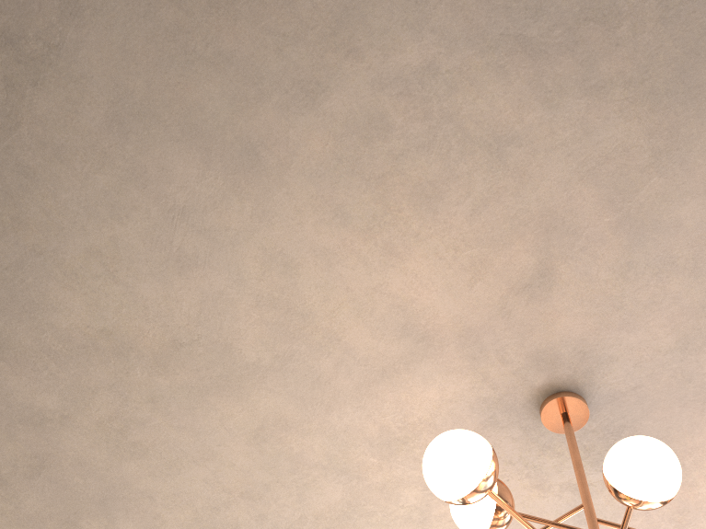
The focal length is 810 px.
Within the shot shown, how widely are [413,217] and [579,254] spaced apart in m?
0.56

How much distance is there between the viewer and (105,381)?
308 cm

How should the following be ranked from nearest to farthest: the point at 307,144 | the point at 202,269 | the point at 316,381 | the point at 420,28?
the point at 420,28 < the point at 307,144 < the point at 202,269 < the point at 316,381

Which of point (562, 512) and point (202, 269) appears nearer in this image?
point (202, 269)

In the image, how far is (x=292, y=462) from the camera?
3.21 m

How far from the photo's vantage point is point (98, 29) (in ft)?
8.14

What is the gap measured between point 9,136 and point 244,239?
0.83m

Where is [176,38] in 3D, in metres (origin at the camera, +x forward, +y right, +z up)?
(2.48, -0.53, 0.68)

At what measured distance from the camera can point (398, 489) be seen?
3233mm

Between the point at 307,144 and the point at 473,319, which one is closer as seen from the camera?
the point at 307,144

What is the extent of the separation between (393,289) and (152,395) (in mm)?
1047

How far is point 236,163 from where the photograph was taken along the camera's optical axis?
8.68 ft

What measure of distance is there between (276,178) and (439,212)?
1.78 feet

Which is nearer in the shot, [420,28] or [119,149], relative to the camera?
[420,28]

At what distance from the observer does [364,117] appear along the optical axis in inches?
100

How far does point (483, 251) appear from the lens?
2.73m

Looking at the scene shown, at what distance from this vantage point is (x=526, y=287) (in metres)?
2.78

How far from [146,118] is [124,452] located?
4.65 ft

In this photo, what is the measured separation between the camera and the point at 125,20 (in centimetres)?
246

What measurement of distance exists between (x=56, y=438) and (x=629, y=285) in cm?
227

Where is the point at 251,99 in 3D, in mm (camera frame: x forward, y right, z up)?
(2548, -315, 508)

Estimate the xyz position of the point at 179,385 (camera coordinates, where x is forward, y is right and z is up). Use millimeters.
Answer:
(3068, -668, -462)

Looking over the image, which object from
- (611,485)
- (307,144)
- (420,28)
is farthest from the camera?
(307,144)
